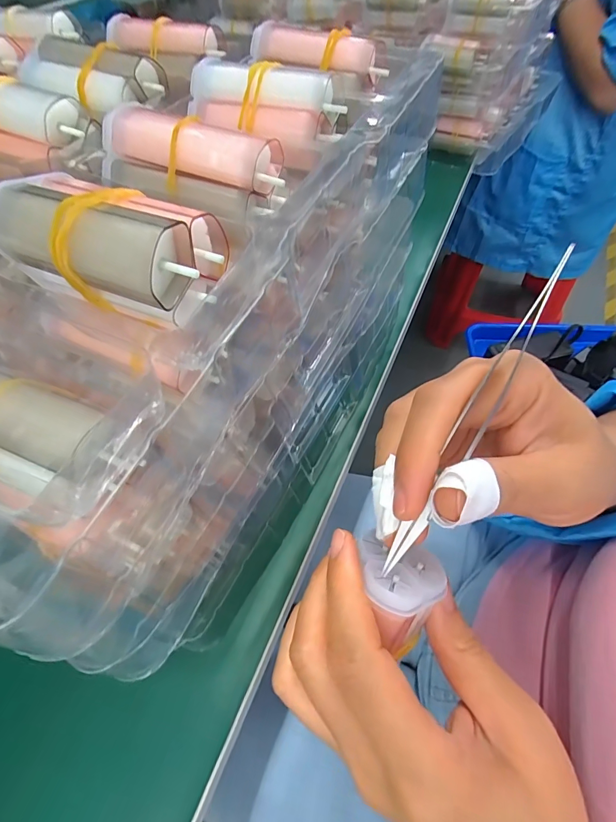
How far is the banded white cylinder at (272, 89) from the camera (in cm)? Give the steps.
Edges: (190, 80), (346, 107)
Real span ≈ 6.4 cm
Span in pixels = √((346 - 190)² + (107 - 80)²) = 158 px
Focal length ≈ 390 px
Distance = focal length · real span / span in pixels = 390 · 6.4 / 158 = 15.8 cm
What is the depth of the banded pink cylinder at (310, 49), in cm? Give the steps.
Edges: (250, 43), (387, 73)
Real span ≈ 6.6 cm
Span in pixels = √((387 - 250)² + (73 - 43)²) = 140 px
Distance = focal length · real span / span in pixels = 390 · 6.6 / 140 = 18.4 cm
